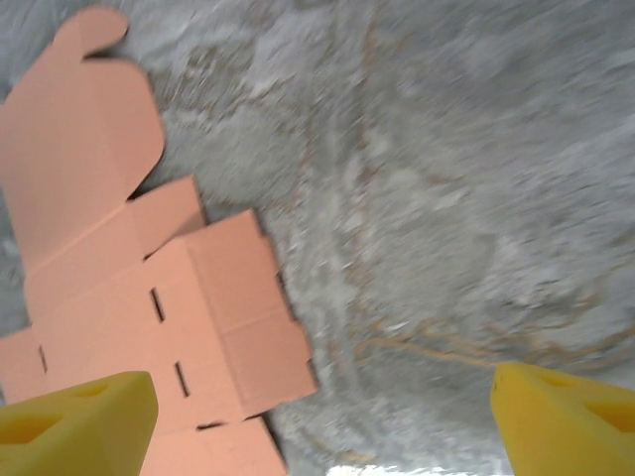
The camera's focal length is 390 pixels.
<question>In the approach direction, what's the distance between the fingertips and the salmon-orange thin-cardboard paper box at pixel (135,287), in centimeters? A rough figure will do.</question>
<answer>13 cm</answer>
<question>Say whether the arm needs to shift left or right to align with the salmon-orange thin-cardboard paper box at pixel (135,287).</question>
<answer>Left</answer>
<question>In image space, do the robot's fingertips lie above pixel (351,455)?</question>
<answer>Yes</answer>
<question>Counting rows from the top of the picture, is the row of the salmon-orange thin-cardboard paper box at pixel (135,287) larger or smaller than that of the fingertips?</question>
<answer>Smaller</answer>
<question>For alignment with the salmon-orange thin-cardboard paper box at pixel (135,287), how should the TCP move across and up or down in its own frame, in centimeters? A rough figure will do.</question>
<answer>Left: 11 cm, down: 5 cm</answer>
